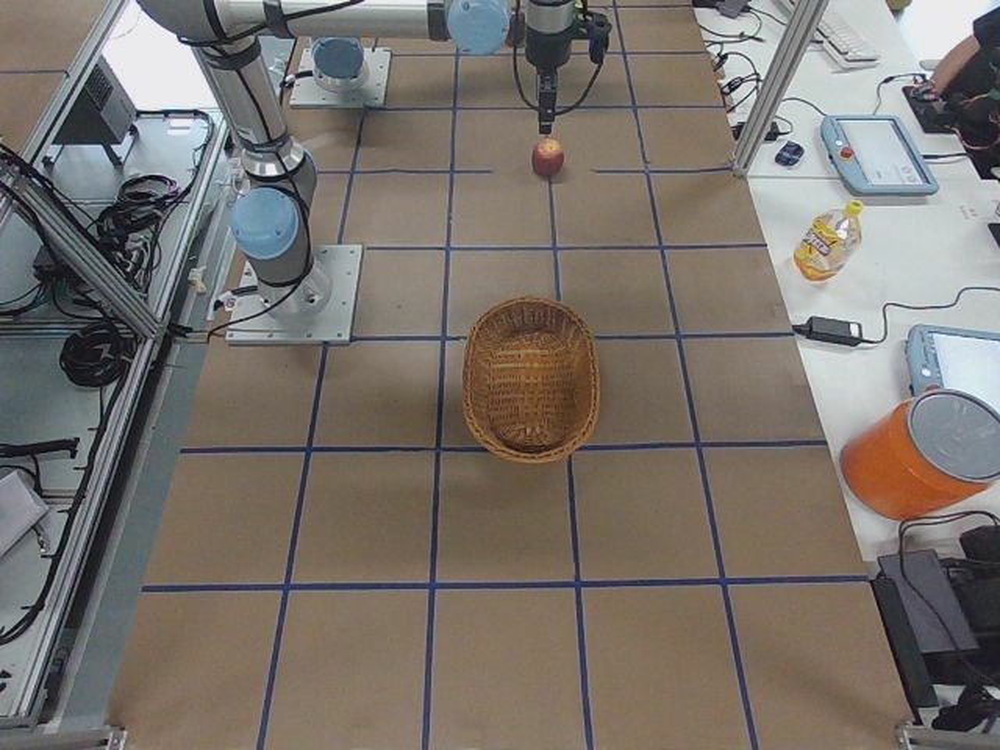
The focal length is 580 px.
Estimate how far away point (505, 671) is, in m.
0.885
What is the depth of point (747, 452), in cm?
105.4
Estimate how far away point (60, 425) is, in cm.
180.2
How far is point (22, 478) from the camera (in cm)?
168.2
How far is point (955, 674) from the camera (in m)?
0.891
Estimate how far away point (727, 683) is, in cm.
87.2
